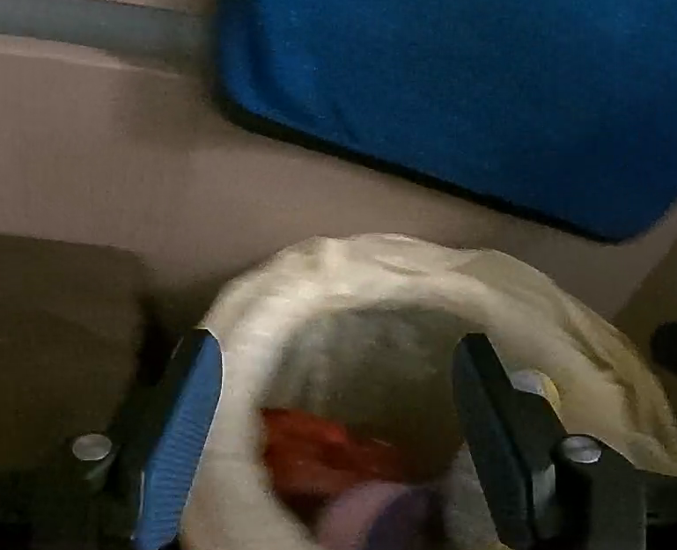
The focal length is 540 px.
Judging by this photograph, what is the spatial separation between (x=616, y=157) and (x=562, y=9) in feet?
0.399

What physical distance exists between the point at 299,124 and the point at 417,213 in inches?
4.01

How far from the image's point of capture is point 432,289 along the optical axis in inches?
12.53

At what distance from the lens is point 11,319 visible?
23.1 centimetres

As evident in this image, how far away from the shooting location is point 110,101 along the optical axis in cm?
22.6

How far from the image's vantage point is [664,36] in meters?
0.251

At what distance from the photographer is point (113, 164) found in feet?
0.820

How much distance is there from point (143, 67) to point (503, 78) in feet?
0.577

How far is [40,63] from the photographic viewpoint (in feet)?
0.668

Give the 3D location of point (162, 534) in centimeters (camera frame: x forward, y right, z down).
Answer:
(7.7, -2.8, 4.2)

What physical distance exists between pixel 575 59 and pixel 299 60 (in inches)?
5.84

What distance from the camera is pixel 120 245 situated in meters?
0.289

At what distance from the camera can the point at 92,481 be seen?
7.2 cm

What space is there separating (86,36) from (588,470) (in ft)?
0.804

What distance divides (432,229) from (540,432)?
9.86 inches

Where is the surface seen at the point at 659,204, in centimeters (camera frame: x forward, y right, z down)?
(36.0, 24.6, -4.6)

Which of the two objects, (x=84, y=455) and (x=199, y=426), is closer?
(x=84, y=455)

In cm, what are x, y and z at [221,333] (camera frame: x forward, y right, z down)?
(24.9, -5.4, 2.8)

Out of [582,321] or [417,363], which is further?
[417,363]

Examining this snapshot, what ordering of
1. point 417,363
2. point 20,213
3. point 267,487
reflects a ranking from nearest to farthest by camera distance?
point 267,487, point 20,213, point 417,363

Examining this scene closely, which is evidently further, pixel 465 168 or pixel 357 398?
pixel 357 398

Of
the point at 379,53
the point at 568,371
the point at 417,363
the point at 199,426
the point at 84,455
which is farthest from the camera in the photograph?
the point at 417,363

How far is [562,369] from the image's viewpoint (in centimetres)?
29.8
